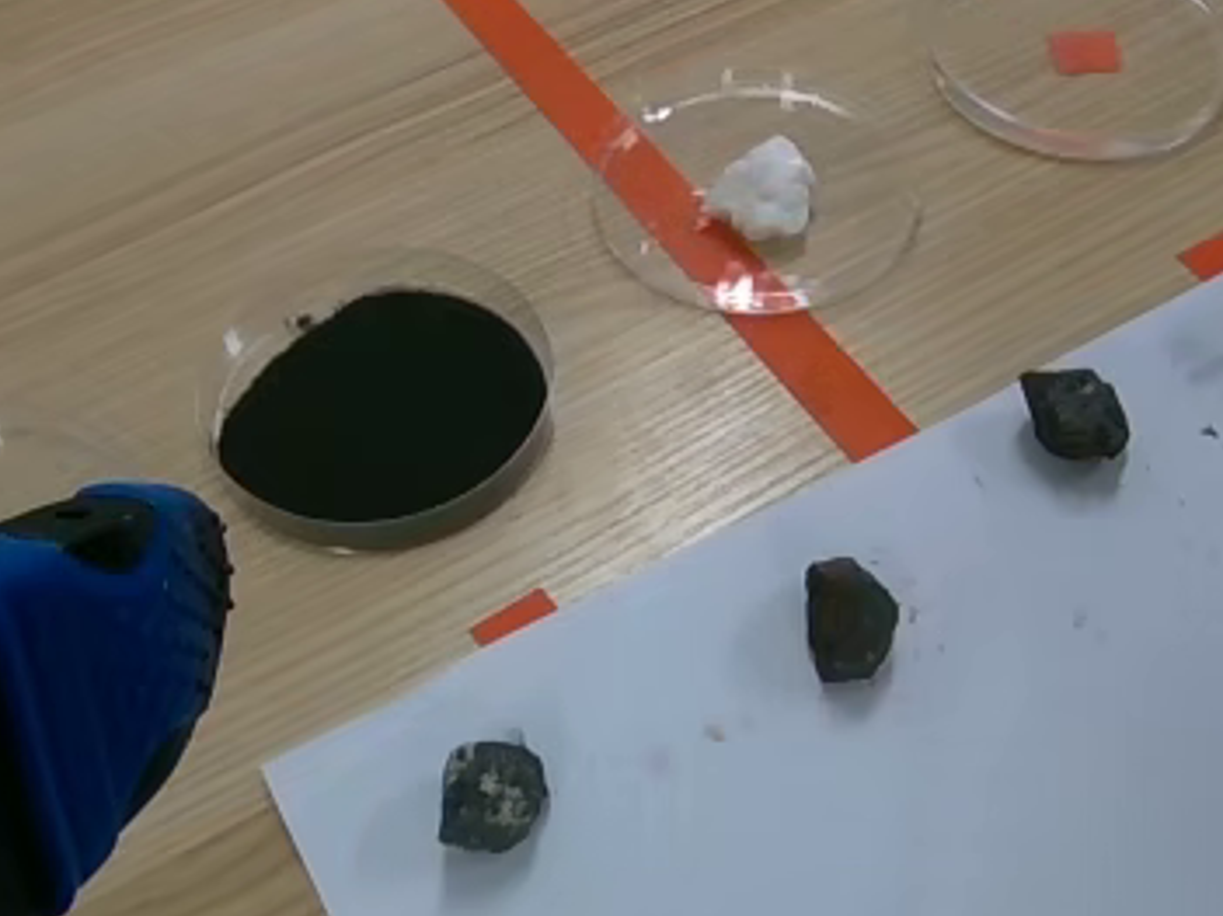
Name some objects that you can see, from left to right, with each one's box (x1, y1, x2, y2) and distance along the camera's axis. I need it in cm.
1. clear petri dish: [199, 251, 554, 554]; 34.8 cm
2. black powder: [216, 289, 547, 522]; 34.7 cm
3. dark rock: [439, 742, 547, 853]; 27.0 cm
4. clear petri dish: [592, 70, 923, 317]; 38.5 cm
5. white crumpled piece: [704, 136, 815, 244]; 37.0 cm
6. dark rock: [805, 557, 899, 686]; 29.5 cm
7. dark rock: [1021, 369, 1129, 463]; 32.3 cm
8. red plastic object: [1049, 28, 1122, 77]; 42.1 cm

